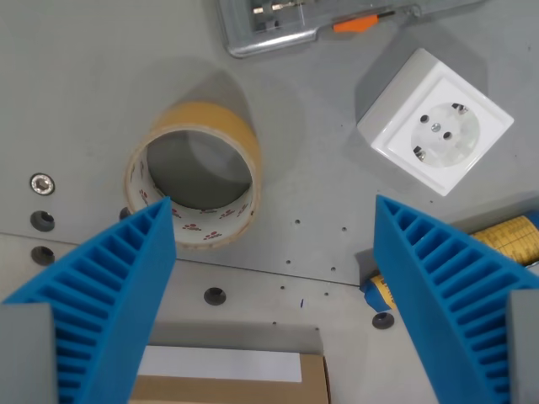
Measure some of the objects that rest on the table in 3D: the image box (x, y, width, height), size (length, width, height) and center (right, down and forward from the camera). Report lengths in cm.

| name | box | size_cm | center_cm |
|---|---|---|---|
| white power socket | [358, 49, 156, 147] | [6.2, 6.1, 5.1] | [10.1, -5.2, 32.4] |
| brown tape roll | [124, 103, 138, 146] | [8.5, 8.4, 5.3] | [-4.6, -2.0, 33.8] |

